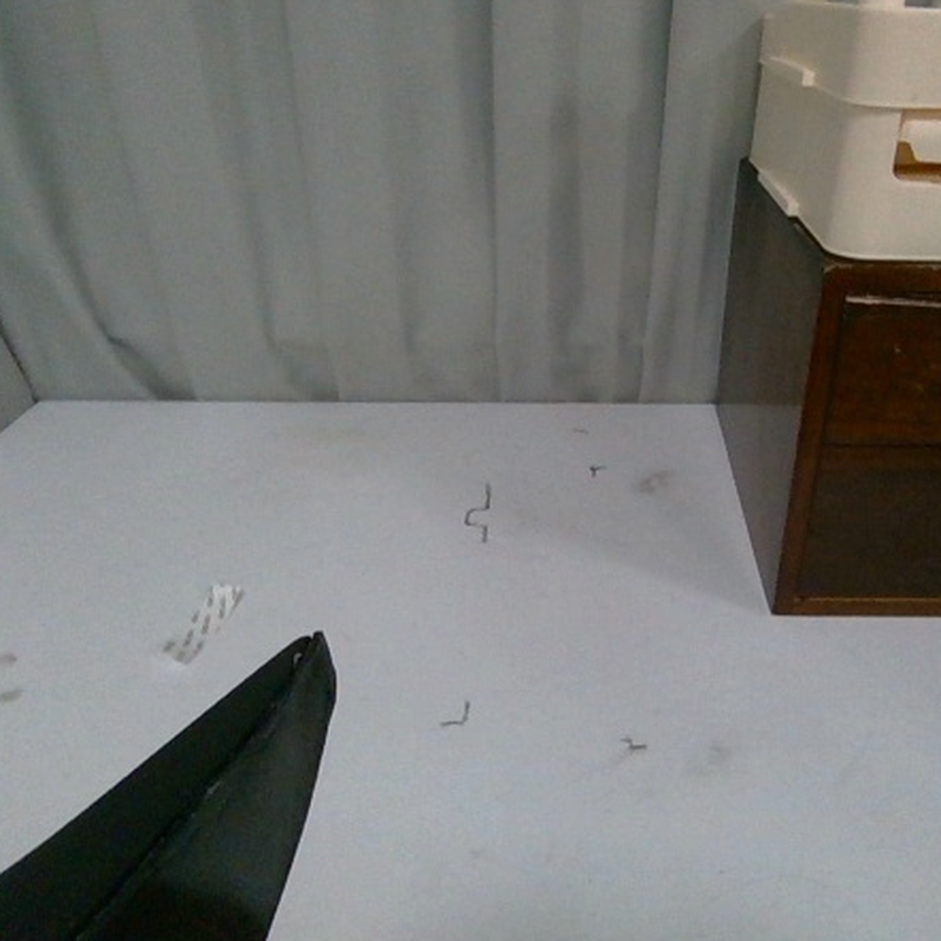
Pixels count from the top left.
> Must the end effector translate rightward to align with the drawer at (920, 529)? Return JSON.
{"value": true}
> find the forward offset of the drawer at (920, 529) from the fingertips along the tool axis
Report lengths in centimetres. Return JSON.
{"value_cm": 30.9}
